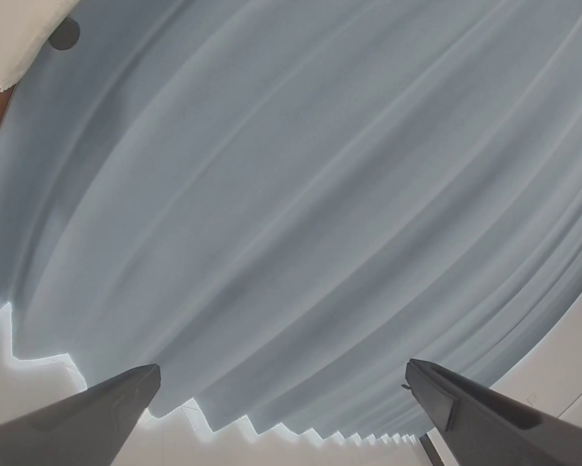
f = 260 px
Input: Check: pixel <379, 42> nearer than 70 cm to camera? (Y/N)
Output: Y.
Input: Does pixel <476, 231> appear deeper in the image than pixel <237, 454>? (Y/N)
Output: N.
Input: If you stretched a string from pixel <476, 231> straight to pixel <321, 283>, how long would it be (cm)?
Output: 38.4
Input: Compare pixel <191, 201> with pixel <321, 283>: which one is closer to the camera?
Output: pixel <191, 201>
